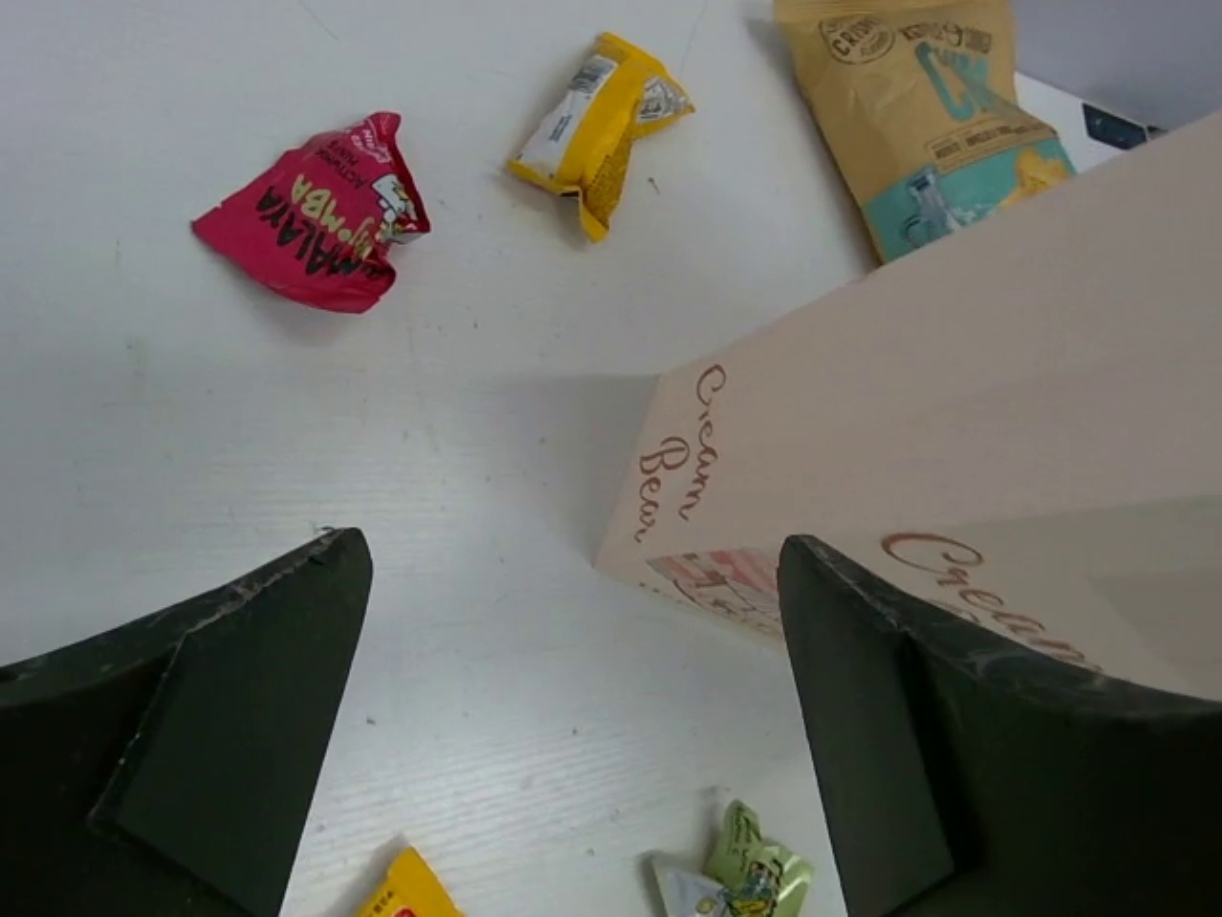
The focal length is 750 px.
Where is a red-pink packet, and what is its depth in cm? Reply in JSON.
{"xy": [312, 228], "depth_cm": 31.0}
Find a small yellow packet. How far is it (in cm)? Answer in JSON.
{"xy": [621, 96], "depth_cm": 37.1}
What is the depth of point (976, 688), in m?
0.074
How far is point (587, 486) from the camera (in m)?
0.371
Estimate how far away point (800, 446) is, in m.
0.267
